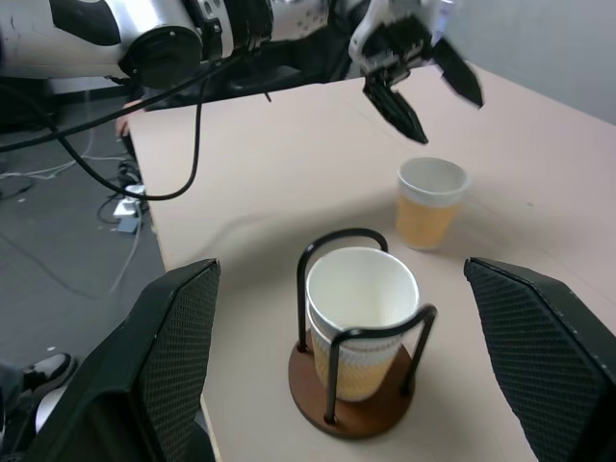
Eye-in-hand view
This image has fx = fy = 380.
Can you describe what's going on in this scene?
A pale tabletop holds two white and tan cups, one of them sitting in a dark wire holder with a round brown base. A white and black robot arm with a gripper extends over the table from the upper left, and two dark gripper fingers frame the view at the bottom. Beyond the table edge there is a grey floor with some cables and part of a shoe.
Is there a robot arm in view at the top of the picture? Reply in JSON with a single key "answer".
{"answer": "yes"}
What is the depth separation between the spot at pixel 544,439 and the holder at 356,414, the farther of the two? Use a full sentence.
Taking the spot at pixel 544,439 as the reference, the holder at 356,414 is farther away by 21.0 cm.
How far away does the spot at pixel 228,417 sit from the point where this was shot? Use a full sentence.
In this image, the depth of the spot at pixel 228,417 is roughly 28.5 cm.
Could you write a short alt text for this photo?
A robot arm reaches over a pale table with paper cups and a dark cup holder.
